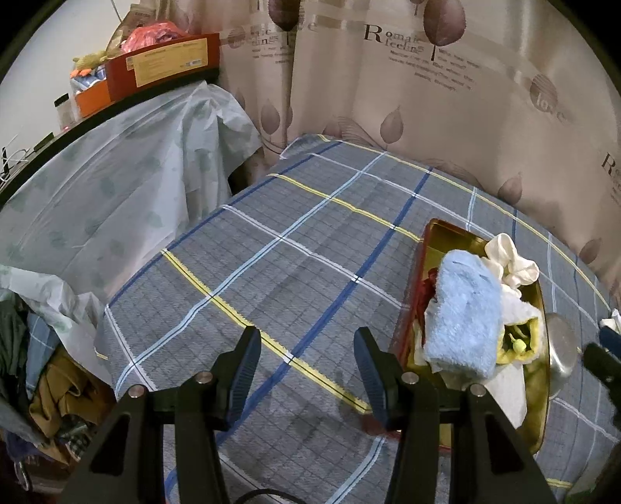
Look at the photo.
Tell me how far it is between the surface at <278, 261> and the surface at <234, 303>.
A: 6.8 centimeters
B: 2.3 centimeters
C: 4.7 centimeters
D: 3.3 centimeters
A
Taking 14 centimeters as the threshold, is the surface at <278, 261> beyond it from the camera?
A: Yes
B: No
A
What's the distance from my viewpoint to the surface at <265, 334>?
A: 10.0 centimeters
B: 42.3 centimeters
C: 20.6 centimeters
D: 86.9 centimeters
C
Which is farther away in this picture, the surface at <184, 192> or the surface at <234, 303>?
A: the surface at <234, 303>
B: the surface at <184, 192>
B
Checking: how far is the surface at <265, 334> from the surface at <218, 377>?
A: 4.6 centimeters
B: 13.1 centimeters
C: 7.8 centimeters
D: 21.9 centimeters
B
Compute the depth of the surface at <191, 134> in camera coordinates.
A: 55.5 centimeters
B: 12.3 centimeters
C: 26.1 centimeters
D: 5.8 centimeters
A
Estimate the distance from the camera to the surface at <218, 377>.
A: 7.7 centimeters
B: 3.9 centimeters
A
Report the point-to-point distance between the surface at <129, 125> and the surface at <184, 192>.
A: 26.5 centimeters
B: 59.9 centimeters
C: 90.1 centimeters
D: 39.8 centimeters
A
